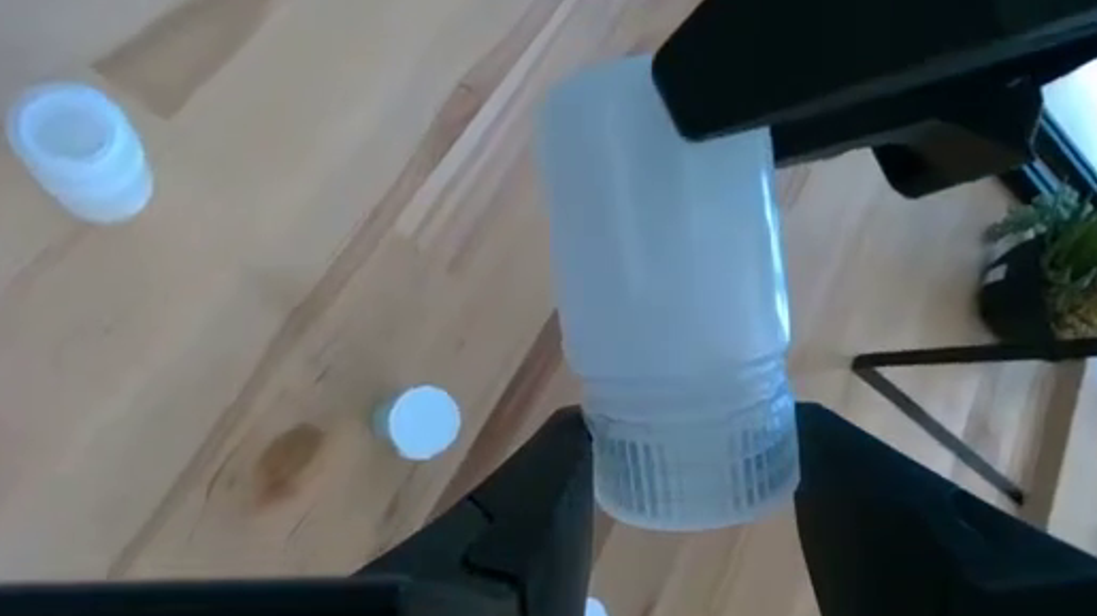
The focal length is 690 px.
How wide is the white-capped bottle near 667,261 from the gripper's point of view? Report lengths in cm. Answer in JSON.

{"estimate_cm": 3.1}

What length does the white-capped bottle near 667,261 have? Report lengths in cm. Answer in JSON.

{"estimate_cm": 6.3}

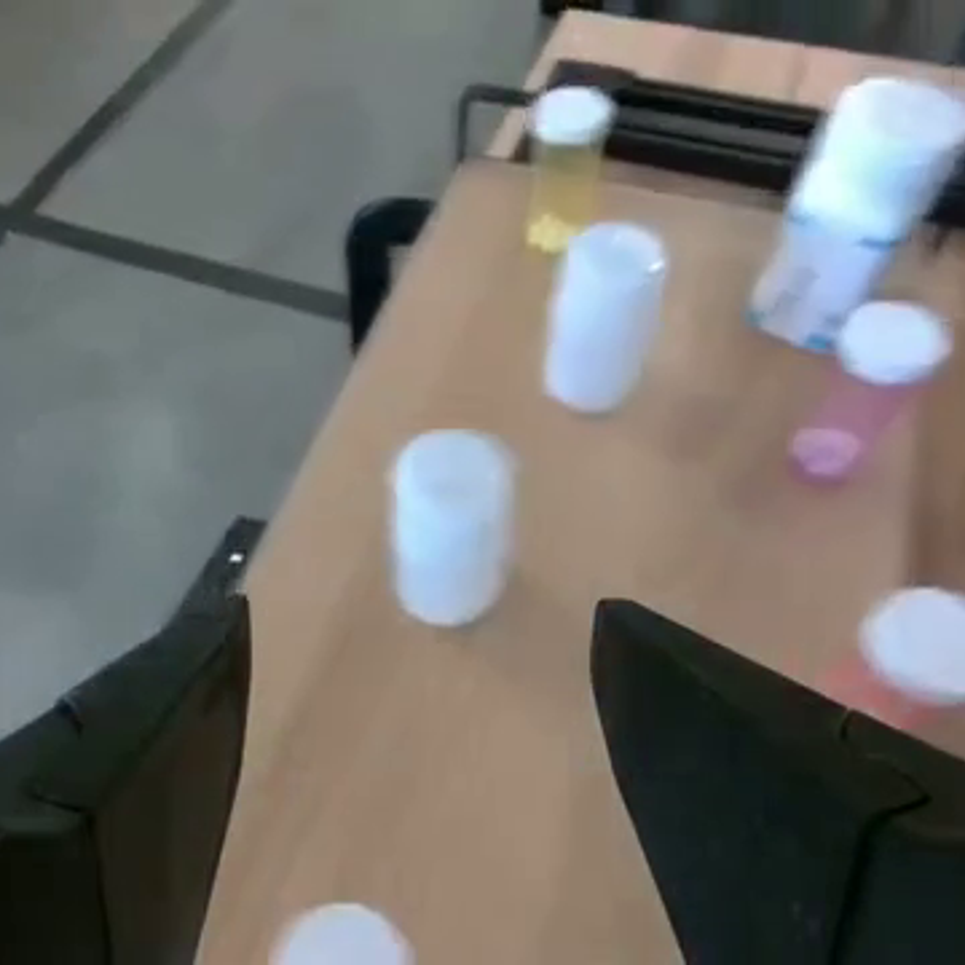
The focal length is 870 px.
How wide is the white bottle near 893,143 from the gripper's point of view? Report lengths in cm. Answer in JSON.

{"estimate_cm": 3.8}

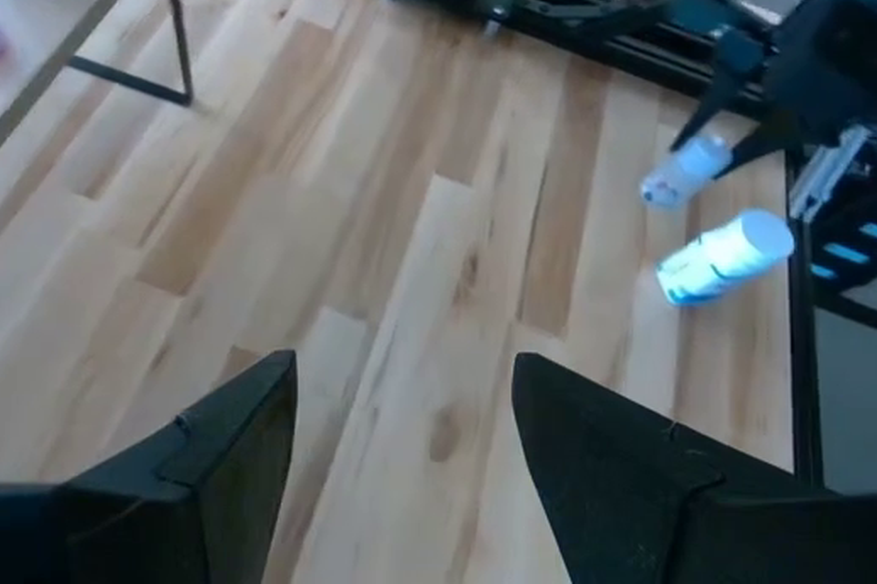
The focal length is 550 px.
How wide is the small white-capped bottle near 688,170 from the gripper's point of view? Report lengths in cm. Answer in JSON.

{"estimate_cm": 3.5}

